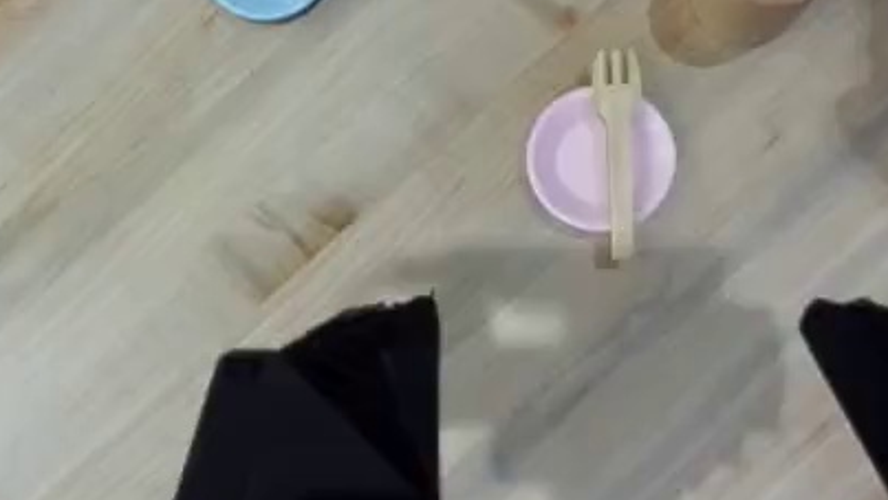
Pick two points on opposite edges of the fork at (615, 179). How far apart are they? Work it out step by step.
Physical span: about 11.6 cm
Edge pixels: (615, 49), (615, 261)
Span in pixels = 261 - 49 = 212 px
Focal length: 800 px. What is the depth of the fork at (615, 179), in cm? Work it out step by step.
Depth = focal length * physical span / span in pixels = 800 * 11.6 / 212 = 43.8 cm
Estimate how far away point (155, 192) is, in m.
0.46
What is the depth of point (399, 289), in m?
0.45
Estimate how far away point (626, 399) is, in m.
0.43
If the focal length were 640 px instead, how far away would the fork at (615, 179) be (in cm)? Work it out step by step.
Depth = focal length * physical span / span in pixels = 640 * 11.6 / 212 = 35.0 cm
